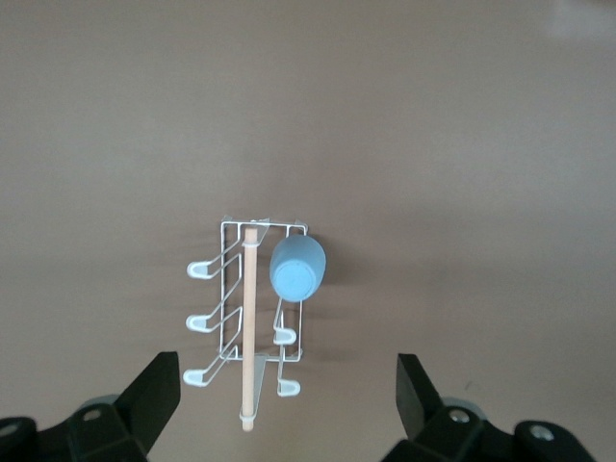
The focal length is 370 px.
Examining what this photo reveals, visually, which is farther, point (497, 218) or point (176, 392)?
point (497, 218)

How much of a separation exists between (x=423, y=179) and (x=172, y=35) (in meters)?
0.440

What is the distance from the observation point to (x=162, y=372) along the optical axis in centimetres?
13.5

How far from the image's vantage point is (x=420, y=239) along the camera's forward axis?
1.988 ft

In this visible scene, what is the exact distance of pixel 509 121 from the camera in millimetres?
581

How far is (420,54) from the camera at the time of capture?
1.848 ft

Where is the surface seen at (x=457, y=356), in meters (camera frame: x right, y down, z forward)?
(0.252, 0.209, 0.639)

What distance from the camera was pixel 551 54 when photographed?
56.8 cm

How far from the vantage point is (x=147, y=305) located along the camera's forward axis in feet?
2.008

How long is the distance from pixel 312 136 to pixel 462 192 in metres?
0.256

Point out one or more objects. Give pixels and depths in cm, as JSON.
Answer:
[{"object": "rack", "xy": [252, 318], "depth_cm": 43.8}]

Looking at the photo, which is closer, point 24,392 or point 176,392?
point 176,392

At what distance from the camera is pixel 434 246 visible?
609mm

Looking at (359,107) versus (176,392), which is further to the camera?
(359,107)

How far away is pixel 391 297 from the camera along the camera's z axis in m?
0.620

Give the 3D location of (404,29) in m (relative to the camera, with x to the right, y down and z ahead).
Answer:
(0.141, -0.310, 0.558)

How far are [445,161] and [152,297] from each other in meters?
0.521

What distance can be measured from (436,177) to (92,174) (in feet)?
1.773
